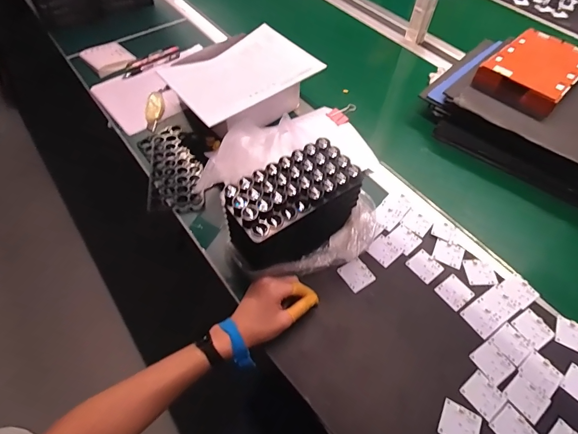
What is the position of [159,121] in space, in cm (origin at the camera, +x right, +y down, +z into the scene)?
(-28.2, -21.0, 79.4)

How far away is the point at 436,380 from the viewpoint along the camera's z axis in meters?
0.509

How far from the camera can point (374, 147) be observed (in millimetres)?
1269

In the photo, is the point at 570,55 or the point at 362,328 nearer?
the point at 362,328

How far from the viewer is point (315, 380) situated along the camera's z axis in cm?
50.6

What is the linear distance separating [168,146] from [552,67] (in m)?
0.821

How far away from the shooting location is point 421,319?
55.7 cm

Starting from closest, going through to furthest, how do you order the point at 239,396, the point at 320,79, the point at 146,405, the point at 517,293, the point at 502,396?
the point at 146,405 → the point at 502,396 → the point at 517,293 → the point at 239,396 → the point at 320,79

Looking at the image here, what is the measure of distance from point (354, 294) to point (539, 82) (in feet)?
1.932

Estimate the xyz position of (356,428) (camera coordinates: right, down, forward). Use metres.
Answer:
(0.088, 0.274, 0.483)

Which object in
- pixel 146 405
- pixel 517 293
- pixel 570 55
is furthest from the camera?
pixel 570 55

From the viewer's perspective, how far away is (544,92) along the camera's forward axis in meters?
0.714

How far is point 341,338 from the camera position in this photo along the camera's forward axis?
0.543 meters

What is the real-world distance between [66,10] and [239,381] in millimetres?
975

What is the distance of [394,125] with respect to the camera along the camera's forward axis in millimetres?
1183

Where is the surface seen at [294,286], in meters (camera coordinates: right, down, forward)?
(0.008, 0.101, 0.534)

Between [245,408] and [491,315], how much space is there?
43.6 cm

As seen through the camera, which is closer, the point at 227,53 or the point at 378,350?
the point at 378,350

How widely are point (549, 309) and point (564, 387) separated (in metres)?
0.113

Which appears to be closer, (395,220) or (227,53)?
(395,220)

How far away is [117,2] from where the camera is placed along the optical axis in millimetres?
982

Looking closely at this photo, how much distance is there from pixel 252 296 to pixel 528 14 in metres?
1.303

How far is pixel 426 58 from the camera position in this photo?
1.033m
